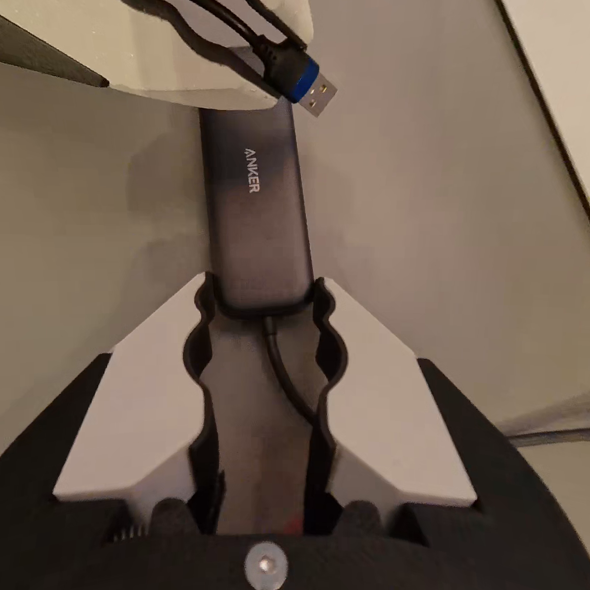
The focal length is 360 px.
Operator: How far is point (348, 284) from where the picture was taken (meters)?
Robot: 0.161 m
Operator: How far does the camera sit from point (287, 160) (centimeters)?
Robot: 15.5 cm
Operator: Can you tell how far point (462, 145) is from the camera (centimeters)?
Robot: 17.5 cm
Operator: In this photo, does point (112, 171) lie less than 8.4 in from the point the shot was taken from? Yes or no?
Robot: Yes
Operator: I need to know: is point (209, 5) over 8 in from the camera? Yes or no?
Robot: No
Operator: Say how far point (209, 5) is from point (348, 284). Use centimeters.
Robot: 10.7 cm
